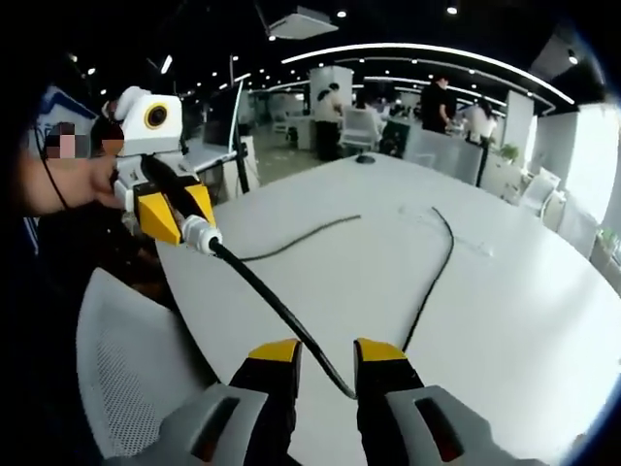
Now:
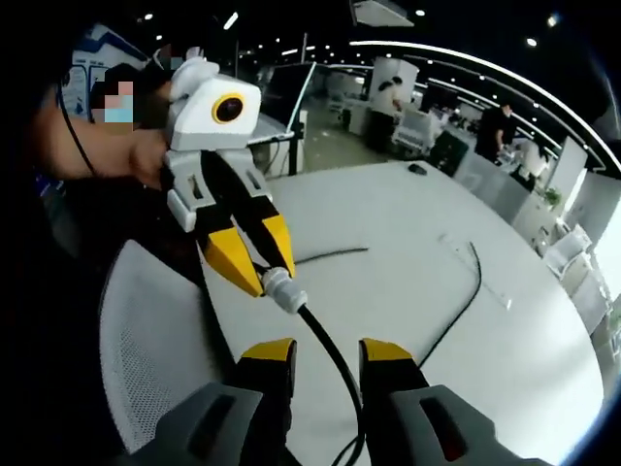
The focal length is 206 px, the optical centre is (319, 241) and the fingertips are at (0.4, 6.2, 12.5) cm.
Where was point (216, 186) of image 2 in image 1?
[151, 175]
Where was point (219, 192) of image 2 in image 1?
[154, 179]
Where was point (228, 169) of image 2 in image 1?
[161, 164]
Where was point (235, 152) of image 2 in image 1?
[168, 153]
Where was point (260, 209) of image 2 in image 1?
[184, 182]
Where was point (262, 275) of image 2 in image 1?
[180, 223]
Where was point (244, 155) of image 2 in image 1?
[175, 154]
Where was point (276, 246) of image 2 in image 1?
[195, 203]
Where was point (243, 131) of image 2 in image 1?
[171, 134]
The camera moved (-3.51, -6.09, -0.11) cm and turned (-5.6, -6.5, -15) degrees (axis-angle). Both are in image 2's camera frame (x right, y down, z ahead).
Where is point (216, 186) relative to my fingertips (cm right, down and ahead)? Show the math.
Match in image 1: (151, 175)
Lens distortion: too large to triangulate
Estimated depth ≈ 15.9 cm
Right of the camera ≈ -9.0 cm
Down from the camera ≈ -4.7 cm
Offset = (right, down, depth) - fingertips = (-9.0, -4.7, 15.9) - (0.4, 6.2, 12.5) = (-9.4, -10.9, 3.4) cm
Is that point where the fingertips would close? no
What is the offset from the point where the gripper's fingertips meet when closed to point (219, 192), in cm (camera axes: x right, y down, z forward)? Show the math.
Match in image 1: (154, 179)
Lens distortion: too large to triangulate
Estimated depth ≈ 16.0 cm
Right of the camera ≈ -8.7 cm
Down from the camera ≈ -4.2 cm
Offset = (right, down, depth) - fingertips = (-8.7, -4.2, 16.0) - (0.4, 6.2, 12.5) = (-9.1, -10.4, 3.5) cm
Is that point where the fingertips would close? no
